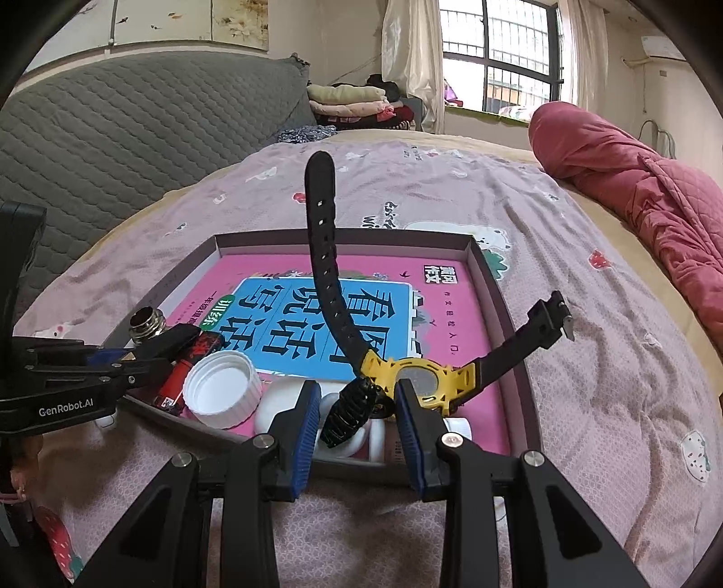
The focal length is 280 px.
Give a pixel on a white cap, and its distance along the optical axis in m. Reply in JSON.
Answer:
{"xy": [222, 388], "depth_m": 0.156}

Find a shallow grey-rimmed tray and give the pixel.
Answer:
(510, 316)

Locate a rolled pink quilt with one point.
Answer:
(633, 180)

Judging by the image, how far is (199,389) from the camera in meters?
0.152

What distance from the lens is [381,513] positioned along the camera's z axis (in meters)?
0.113

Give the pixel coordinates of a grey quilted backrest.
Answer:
(113, 135)

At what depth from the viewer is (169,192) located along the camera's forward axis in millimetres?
619

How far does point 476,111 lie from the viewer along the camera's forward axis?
1.972m

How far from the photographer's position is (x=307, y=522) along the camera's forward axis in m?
0.113

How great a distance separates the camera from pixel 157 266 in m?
0.305

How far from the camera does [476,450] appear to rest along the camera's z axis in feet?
0.237

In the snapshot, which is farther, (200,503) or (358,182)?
(358,182)

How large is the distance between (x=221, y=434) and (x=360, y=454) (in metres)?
0.066

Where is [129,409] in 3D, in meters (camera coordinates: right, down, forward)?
(-0.164, 0.066, 0.139)

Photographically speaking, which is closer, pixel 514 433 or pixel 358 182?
pixel 514 433

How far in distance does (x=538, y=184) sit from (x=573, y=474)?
682 millimetres

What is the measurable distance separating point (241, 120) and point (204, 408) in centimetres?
121.4

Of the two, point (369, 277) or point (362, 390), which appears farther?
point (369, 277)

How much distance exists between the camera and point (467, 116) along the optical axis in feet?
6.642

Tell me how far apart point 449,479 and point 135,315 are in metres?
0.244

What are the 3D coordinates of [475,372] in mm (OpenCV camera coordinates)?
(60, 29, 132)

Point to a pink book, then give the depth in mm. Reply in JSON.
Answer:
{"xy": [452, 308], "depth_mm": 218}
